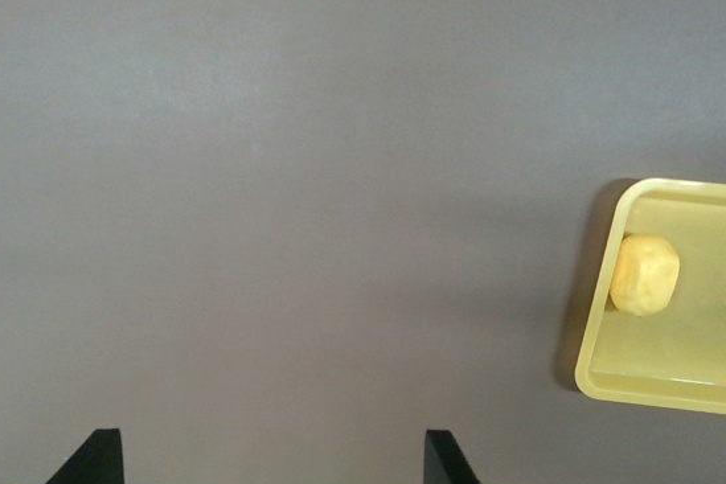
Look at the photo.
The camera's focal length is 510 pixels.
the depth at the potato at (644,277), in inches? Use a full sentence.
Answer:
The camera is separated from the potato at (644,277) by 21.4 in.
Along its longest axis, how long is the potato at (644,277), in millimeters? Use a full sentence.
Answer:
The physical length of the potato at (644,277) comes to roughly 88 mm.
